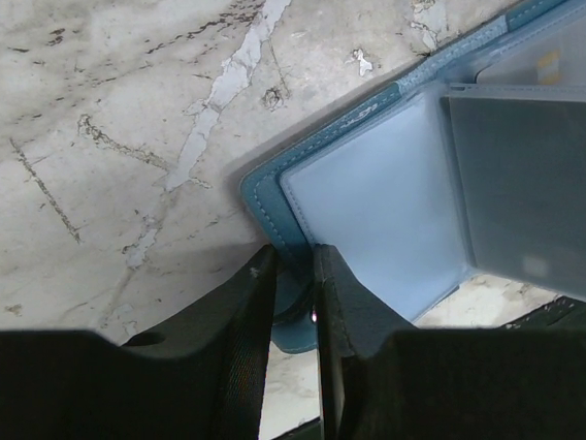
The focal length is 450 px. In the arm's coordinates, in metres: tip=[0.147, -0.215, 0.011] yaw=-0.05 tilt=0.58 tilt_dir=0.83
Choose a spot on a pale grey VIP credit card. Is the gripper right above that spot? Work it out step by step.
Pale grey VIP credit card: at (565, 57)
Where the gripper would land: (295, 253)
Error right in the image ≈ 0.099 m
Error up in the image ≈ 0.059 m
Image right, in the arm's axes = (cos(yaw), sin(yaw)) = (cos(-0.05), sin(-0.05)) = (0.999, -0.050)
Image up, in the arm's axes = (-sin(yaw), cos(yaw)) = (0.050, 0.999)
Move = error right × image right + error up × image up = 0.099 × (0.999, -0.050) + 0.059 × (0.050, 0.999) = (0.102, 0.054) m
Target = tip + move = (0.147, -0.215) + (0.102, 0.054) = (0.249, -0.161) m
Distance to move = √(0.102² + 0.054²) = 0.115 m
Lined up (within 0.02 m)? 0.115 ≥ 0.02, so no
